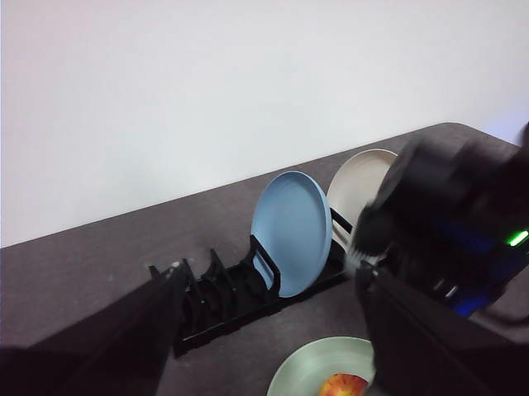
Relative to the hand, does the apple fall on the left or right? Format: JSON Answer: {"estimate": "right"}
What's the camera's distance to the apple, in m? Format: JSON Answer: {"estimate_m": 0.412}
